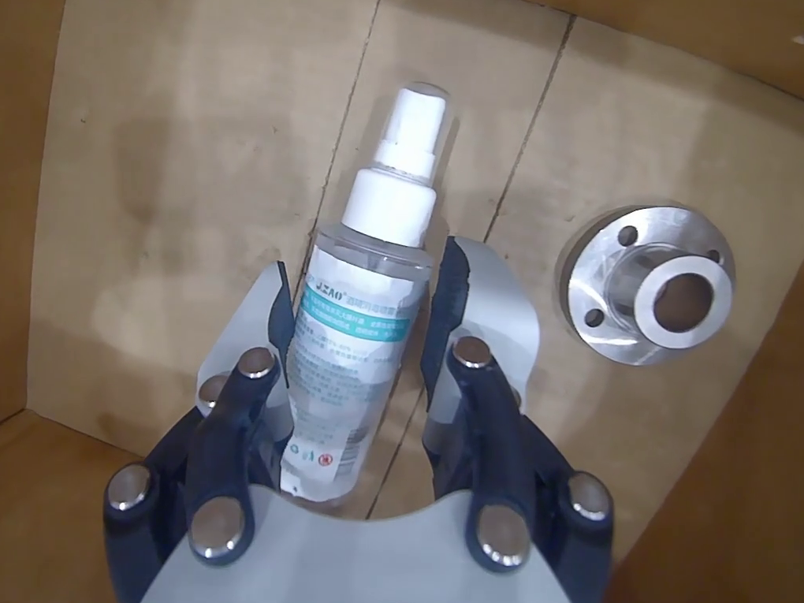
**Question:** Which way, left or right in the camera's view, would the spray bottle located at x=388, y=199 move if kicked on the side turned away from the metal flange?
**Answer:** right

**Question:** Filling the blank in 'the metal flange is to the ___ of the spray bottle located at x=388, y=199', which word makes it true, left or right?
**Answer:** right

